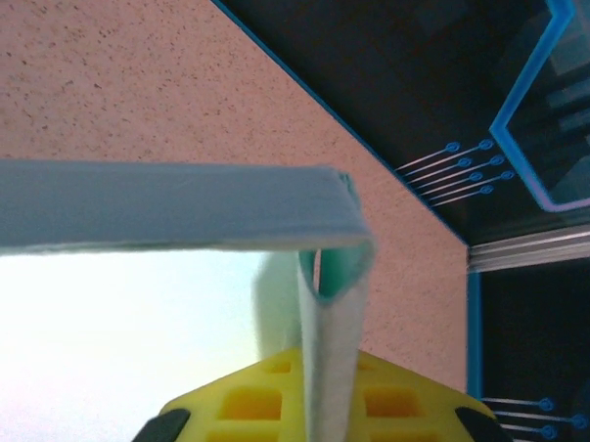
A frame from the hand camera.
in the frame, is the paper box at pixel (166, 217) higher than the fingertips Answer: Yes.
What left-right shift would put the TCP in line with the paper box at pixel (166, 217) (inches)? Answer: Maybe 0.8 in to the left.
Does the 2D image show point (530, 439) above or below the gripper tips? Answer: Point (530, 439) appears below the gripper tips in the 2D image.
